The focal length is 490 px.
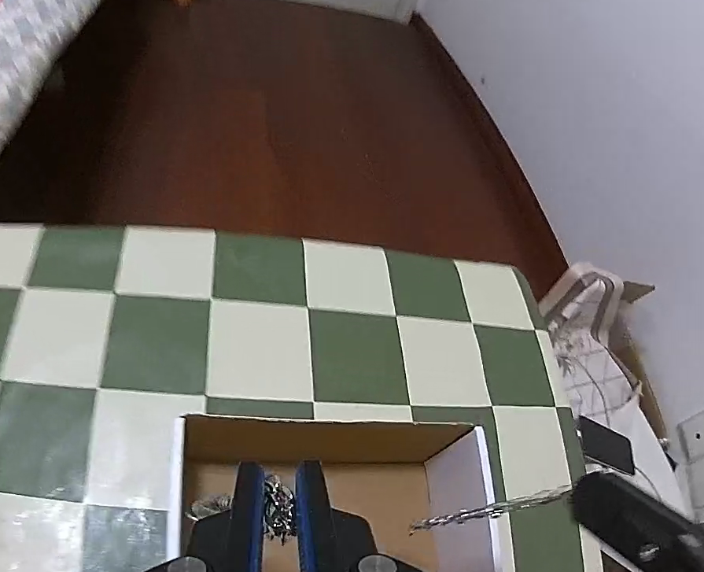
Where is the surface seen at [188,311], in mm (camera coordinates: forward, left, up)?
(336, 118, -18)

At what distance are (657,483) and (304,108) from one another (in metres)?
1.25

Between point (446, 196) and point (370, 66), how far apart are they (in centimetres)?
68.1

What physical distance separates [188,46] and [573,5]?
118.8 cm

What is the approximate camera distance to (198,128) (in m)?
1.14

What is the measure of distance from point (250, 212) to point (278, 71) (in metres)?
0.67

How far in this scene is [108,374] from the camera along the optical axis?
28.8cm

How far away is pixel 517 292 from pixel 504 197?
1.00 metres

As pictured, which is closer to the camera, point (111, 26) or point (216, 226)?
point (216, 226)

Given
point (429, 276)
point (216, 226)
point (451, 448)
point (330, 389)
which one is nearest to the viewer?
point (451, 448)

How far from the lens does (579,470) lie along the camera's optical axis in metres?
0.37

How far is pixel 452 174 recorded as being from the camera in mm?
1350

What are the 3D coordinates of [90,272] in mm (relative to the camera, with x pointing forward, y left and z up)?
(329, 197, 14)

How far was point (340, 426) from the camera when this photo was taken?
25.3cm

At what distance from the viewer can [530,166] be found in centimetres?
130.8

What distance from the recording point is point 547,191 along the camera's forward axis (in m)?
1.23

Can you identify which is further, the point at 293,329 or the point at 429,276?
the point at 429,276

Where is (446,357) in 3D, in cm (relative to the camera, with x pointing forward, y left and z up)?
(38.6, -7.8, -5.7)

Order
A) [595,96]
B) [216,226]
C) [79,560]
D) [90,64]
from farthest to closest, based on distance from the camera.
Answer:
[90,64] > [595,96] > [216,226] > [79,560]

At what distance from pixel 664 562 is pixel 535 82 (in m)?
1.44

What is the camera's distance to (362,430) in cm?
26.0

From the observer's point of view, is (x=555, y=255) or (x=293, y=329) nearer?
(x=293, y=329)

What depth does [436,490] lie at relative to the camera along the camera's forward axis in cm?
30.1
